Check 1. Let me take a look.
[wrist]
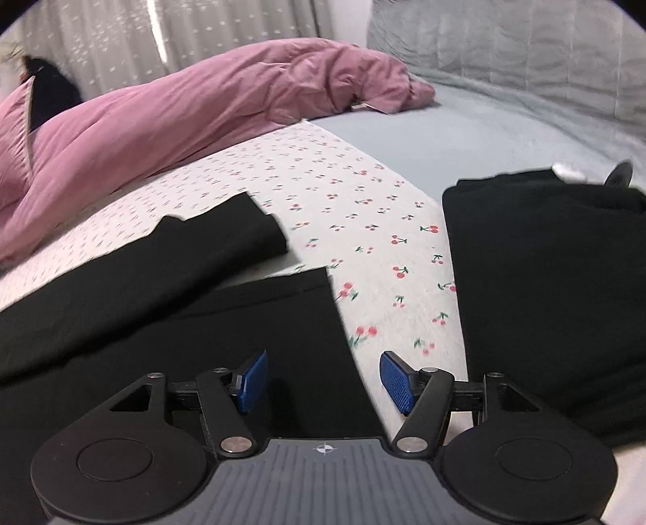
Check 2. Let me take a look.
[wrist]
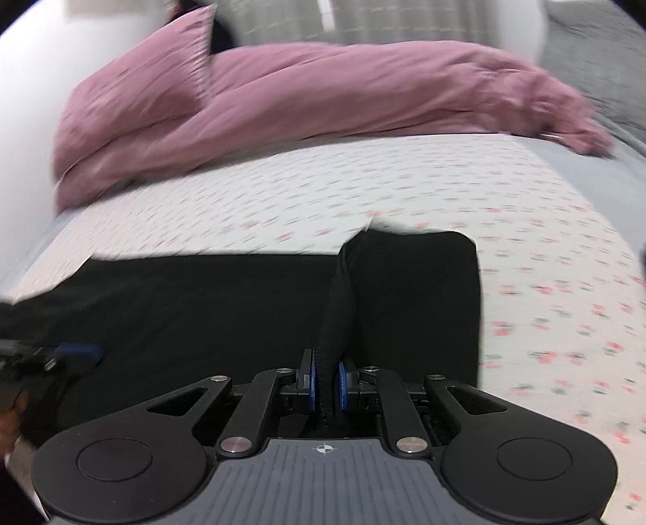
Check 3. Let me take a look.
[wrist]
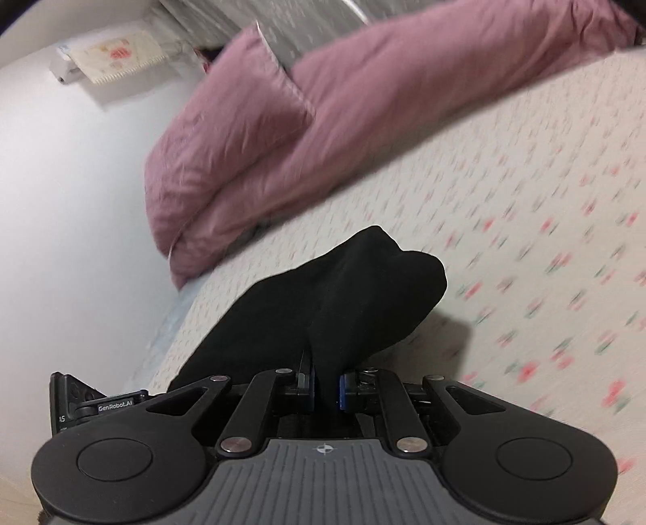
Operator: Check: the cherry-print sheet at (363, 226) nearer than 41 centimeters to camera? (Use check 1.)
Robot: Yes
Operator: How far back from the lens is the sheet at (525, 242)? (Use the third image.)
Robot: Around 21.6 centimeters
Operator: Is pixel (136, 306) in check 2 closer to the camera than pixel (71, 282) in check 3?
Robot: Yes
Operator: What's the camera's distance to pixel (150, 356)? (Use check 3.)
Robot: Around 71.1 centimeters
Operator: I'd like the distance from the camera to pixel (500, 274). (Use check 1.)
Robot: Around 16.0 centimeters
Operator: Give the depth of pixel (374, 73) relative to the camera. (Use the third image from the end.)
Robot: Around 54.9 centimeters
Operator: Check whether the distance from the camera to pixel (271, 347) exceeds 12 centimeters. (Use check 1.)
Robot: Yes
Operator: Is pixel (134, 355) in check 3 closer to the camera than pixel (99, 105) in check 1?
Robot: No
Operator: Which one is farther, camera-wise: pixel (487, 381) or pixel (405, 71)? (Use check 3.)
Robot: Pixel (405, 71)
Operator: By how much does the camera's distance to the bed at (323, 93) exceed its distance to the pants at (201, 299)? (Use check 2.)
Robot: Around 26.8 centimeters
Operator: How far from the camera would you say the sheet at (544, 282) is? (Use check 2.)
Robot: Around 22.1 centimeters
